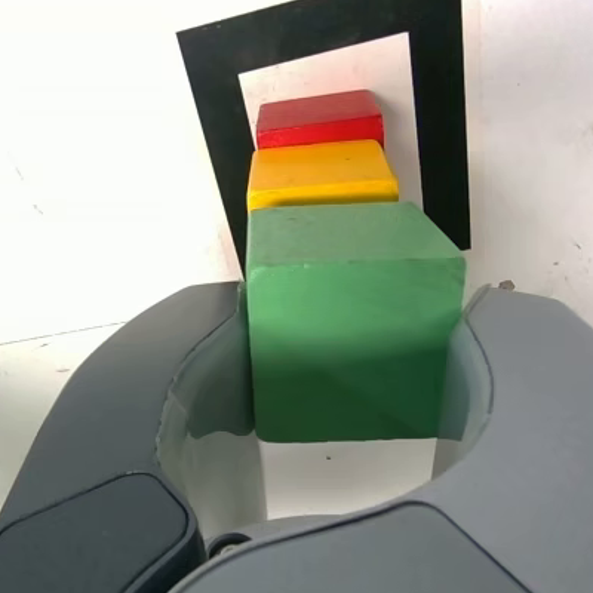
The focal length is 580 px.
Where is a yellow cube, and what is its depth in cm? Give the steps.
Pixel: (322, 172)
Endpoints: (249, 179), (391, 169)
Size in the image = sqrt((391 - 249)^2 + (179 - 169)^2) = 142 px
Actual size ≈ 3.9 cm
Distance from the camera = focal length * actual size / size in the image = 580 * 3.9 / 142 = 15.9 cm
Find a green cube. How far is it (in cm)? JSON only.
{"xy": [353, 319], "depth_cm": 10.1}
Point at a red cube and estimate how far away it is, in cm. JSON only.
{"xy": [319, 117], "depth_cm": 18.7}
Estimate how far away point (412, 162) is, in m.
0.22
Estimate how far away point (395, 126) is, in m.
0.22
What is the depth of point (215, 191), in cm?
23.4
